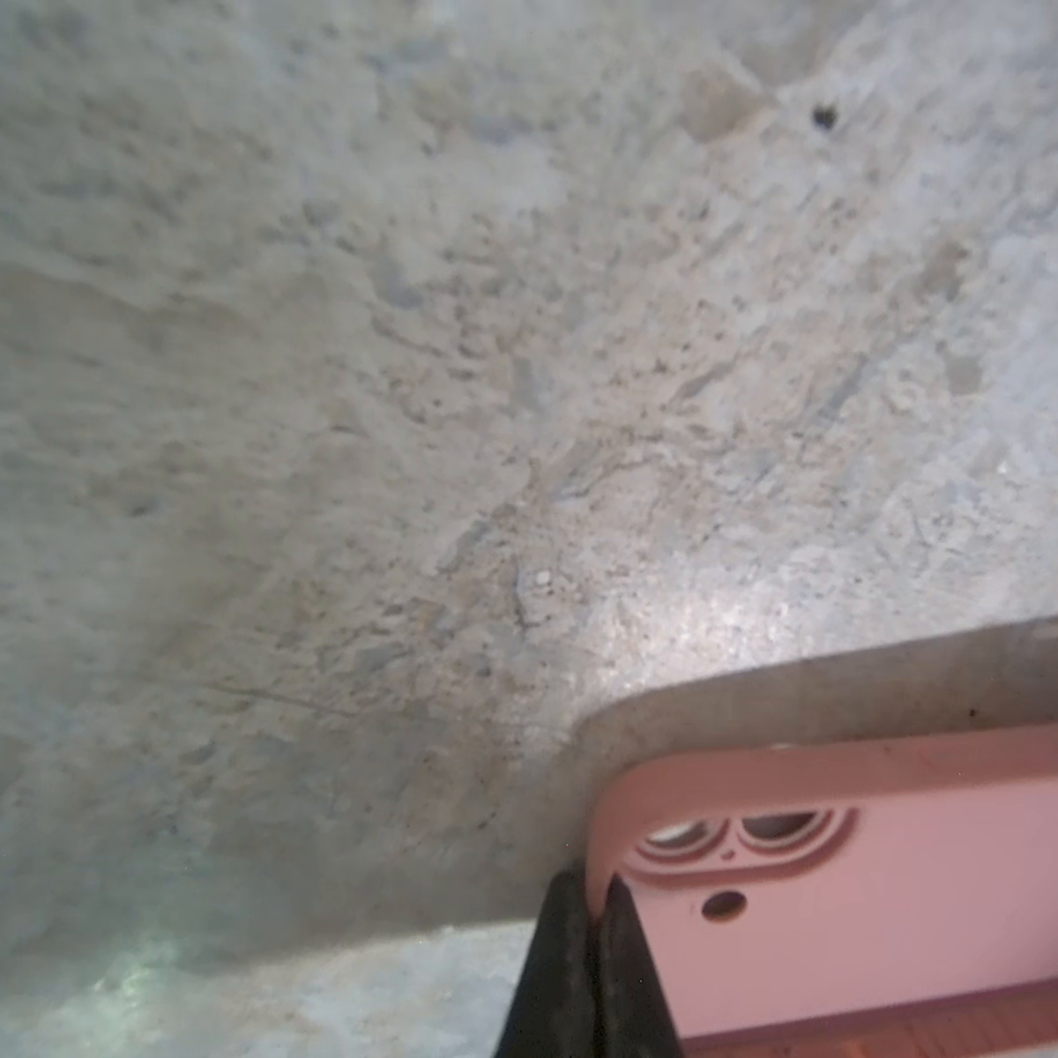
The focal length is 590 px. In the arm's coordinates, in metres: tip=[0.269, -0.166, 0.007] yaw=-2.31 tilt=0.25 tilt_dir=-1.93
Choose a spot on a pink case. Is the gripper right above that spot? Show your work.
Pink case: at (1027, 887)
Spot straight below the gripper: (561, 888)
Offset right in the image: about 0.090 m
Offset up in the image: about -0.014 m
Image right, in the arm's axes = (cos(yaw), sin(yaw)) = (cos(-2.31), sin(-2.31)) = (-0.674, -0.739)
Image up, in the arm's axes = (-sin(yaw), cos(yaw)) = (0.739, -0.674)
Move = offset right * image right + offset up * image up = 0.090 * (-0.674, -0.739) + (-0.014) * (0.739, -0.674) = (-0.071, -0.057) m
Target = tip + move = (0.269, -0.166) + (-0.071, -0.057) = (0.198, -0.223) m
Length of the move = sqrt((-0.071)^2 + (-0.057)^2) = 0.091 m
Lined up (within 0.02 m)? 0.091 >= 0.02, so no
